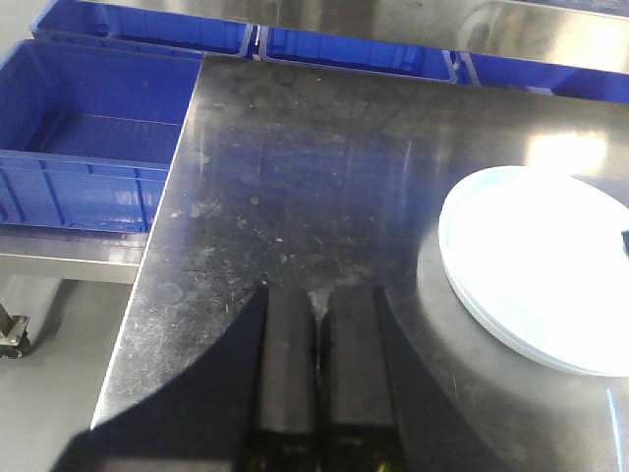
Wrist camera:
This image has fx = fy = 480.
The surface at (516, 329) lies at roughly 12.3 inches from the camera.
The surface at (171, 119) sits deeper in the scene than the surface at (565, 16), by 22.7 inches.
The front-to-back separation from the surface at (139, 446) back to the surface at (264, 77) is 17.7 inches.
The Euclidean distance from the surface at (142, 44) to the surface at (566, 316) measures 34.6 inches.
Comparing the surface at (566, 316) and the surface at (142, 44), the more distant object is the surface at (142, 44).
